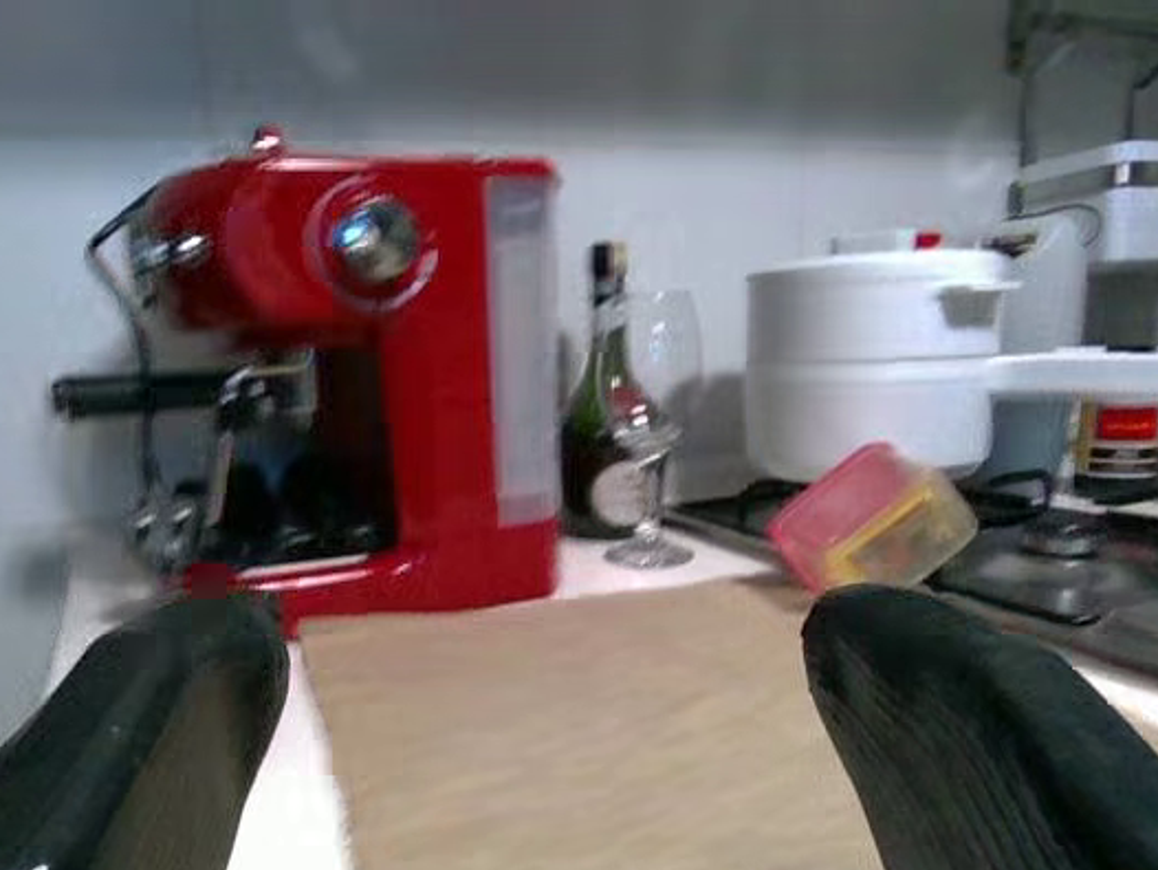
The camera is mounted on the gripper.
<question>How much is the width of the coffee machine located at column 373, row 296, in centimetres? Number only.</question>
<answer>30.1</answer>
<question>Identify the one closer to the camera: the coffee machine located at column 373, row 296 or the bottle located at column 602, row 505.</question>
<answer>coffee machine</answer>
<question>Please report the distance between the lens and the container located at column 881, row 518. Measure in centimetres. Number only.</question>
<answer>49.6</answer>
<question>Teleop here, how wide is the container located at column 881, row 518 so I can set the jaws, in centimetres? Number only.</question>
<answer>9.7</answer>
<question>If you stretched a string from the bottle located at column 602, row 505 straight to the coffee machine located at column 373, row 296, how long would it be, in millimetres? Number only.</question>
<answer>284</answer>
